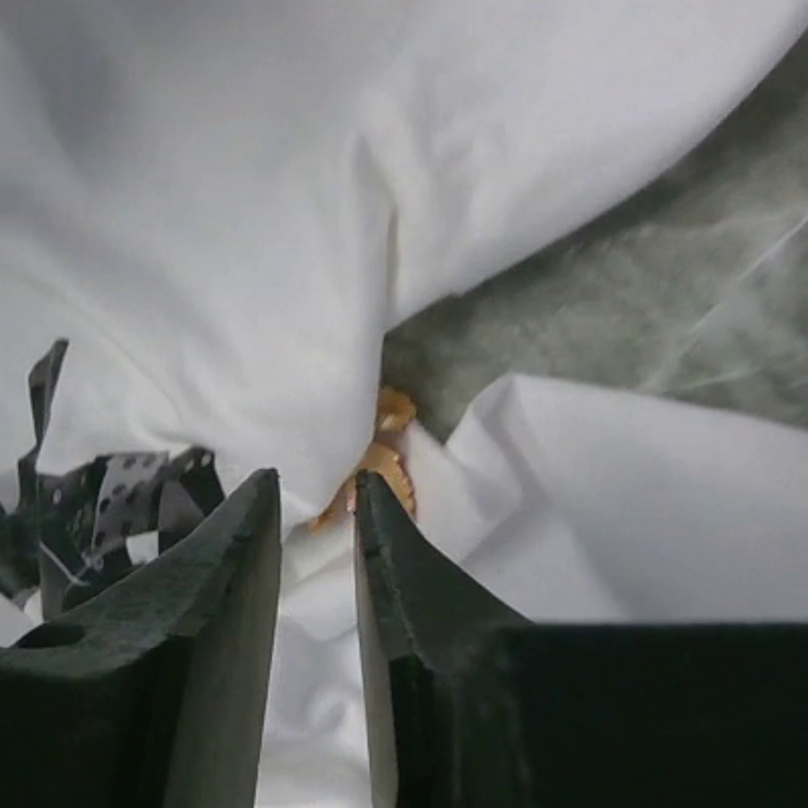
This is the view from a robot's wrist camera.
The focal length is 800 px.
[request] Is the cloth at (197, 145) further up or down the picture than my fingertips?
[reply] up
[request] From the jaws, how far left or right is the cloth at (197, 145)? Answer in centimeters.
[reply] 3.5 to the left
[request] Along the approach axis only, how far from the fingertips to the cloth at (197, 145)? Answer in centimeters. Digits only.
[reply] 11.0
